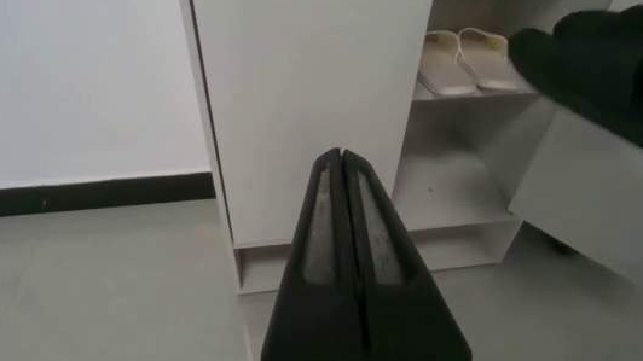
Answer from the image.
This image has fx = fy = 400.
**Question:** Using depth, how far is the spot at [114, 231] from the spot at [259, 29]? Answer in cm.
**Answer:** approx 59 cm

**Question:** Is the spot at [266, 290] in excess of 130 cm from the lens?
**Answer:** No.

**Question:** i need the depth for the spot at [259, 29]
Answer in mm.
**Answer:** It's about 416 mm away.

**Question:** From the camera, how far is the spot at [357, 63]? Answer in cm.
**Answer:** 46 cm, roughly.

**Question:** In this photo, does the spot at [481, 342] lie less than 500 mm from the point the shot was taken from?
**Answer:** No.

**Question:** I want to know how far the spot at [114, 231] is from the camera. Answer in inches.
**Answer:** Depth: 31 in.

